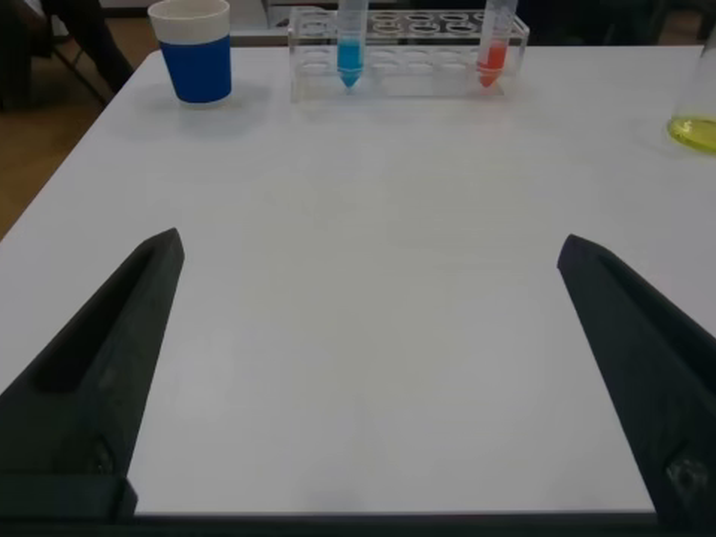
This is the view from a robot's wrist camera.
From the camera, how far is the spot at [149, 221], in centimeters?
Depth: 35.7 cm.
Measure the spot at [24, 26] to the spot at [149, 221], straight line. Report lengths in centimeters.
Roughly 203.5 cm in a straight line.
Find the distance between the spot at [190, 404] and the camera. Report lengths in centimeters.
Somewhere near 25.1 cm.
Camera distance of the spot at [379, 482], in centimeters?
Approximately 22.9 cm.
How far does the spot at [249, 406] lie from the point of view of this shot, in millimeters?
Somewhere near 253 mm.
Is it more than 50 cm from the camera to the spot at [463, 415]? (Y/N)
N
